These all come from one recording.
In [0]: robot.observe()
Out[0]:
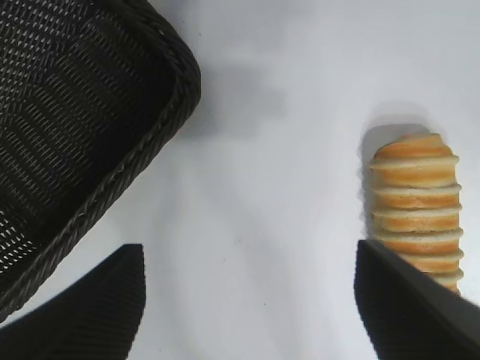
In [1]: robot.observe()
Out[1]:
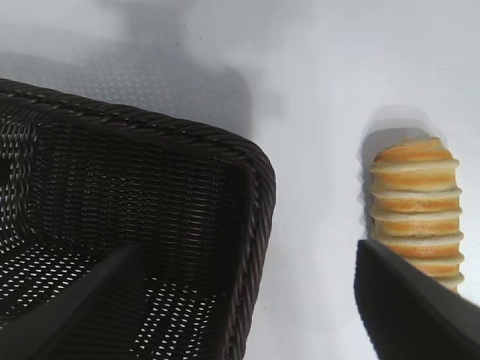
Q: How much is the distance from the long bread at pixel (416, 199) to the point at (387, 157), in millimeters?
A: About 39 millimeters.
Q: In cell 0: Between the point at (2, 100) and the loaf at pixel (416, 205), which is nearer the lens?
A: The loaf at pixel (416, 205).
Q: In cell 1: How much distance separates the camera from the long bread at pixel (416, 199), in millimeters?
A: About 278 millimeters.
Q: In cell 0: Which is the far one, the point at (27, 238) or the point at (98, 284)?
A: The point at (27, 238).
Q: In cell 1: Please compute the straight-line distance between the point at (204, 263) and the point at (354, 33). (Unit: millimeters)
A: About 238 millimeters.
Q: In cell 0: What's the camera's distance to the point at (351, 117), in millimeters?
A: About 323 millimeters.
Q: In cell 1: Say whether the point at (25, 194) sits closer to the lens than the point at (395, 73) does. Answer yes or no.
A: No.
